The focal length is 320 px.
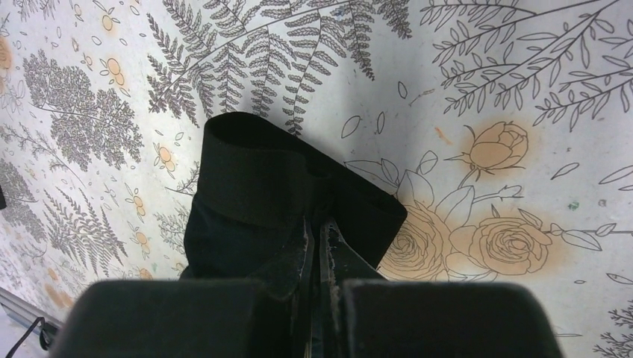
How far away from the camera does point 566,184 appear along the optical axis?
107 millimetres

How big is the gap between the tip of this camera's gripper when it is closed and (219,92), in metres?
0.082

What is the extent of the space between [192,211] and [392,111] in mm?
130

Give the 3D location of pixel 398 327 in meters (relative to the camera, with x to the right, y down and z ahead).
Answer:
(0.008, 0.014, 0.031)

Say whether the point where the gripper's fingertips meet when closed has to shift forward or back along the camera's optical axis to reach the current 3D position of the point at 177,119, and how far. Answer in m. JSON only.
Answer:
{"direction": "forward", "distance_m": 0.035}

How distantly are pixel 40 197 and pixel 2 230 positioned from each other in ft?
0.603

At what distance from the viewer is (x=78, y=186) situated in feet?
0.903

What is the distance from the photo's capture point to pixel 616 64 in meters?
0.091

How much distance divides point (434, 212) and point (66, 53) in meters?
0.249

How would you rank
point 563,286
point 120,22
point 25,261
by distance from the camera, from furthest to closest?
1. point 25,261
2. point 120,22
3. point 563,286

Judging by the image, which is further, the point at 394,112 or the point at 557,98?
the point at 394,112

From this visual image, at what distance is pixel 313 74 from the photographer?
13.5 cm

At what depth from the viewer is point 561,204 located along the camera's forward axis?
0.110 metres

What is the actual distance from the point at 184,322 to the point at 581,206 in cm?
12.6

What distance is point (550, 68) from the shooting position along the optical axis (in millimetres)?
98

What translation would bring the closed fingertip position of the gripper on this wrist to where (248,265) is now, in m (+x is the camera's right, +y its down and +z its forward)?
(-0.038, 0.027, 0.028)

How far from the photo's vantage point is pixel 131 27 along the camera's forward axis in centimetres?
17.4

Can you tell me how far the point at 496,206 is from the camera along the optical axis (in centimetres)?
12.0

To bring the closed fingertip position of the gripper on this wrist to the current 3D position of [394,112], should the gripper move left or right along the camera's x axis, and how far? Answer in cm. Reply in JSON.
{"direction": "right", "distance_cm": 3.0}

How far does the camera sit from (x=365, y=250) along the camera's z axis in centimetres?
14.0

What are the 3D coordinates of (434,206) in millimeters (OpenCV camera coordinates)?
(47, 10, 132)

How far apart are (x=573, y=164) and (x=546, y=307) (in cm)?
6.0

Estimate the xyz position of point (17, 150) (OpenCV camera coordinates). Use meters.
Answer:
(-0.290, -0.031, 0.307)

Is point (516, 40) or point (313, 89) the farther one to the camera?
point (313, 89)

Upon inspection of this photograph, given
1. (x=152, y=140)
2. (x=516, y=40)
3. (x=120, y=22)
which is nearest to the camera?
(x=516, y=40)

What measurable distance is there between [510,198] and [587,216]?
2.3 centimetres

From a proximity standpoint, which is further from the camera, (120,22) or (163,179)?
(163,179)
